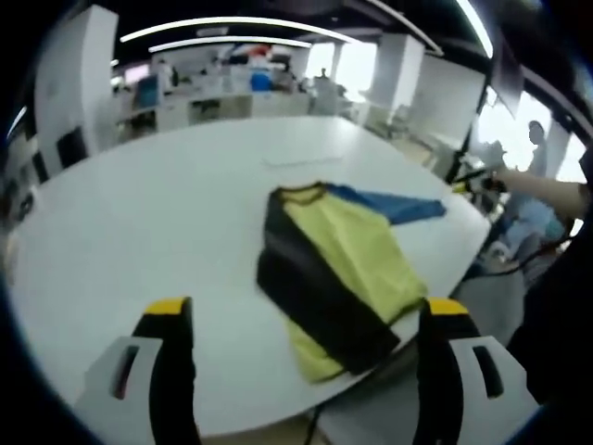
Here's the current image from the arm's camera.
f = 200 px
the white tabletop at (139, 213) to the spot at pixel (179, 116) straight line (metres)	2.0
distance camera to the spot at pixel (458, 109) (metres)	3.0
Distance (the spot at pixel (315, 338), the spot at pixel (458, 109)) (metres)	5.2
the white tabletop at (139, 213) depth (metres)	0.4
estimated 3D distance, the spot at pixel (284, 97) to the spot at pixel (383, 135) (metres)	2.3
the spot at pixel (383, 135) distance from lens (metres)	3.5
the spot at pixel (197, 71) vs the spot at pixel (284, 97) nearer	spot at pixel (284, 97)
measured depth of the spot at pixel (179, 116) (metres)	1.7
